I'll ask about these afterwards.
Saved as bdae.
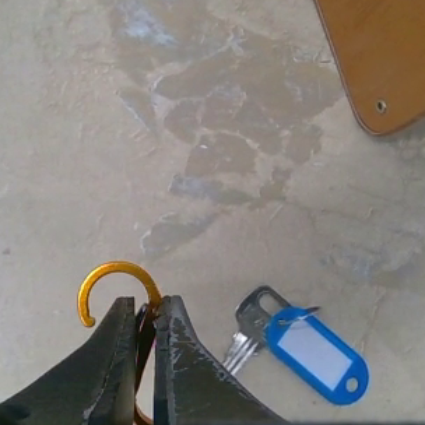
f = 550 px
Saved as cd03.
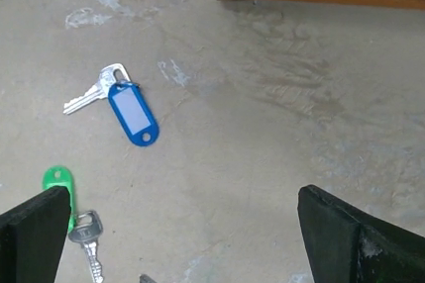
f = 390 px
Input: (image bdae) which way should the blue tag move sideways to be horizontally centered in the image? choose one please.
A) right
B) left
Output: B
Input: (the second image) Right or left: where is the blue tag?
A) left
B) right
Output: A
